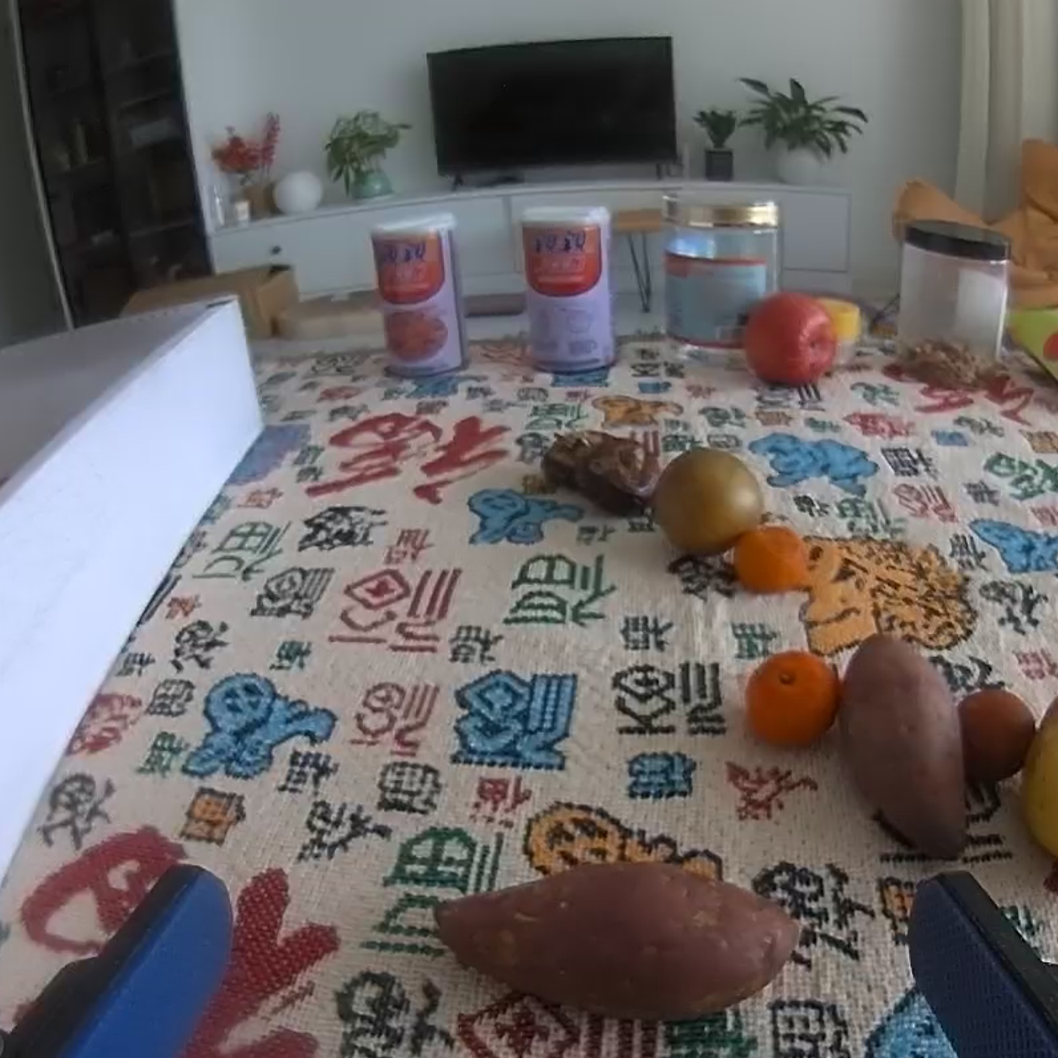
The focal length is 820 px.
The tangerine at (792, 693) is at a depth of 260 mm.
The breadth of the tangerine at (792, 693) is about 31 mm.
The camera sees the sweet potato at (609, 939) at a depth of 183 mm.
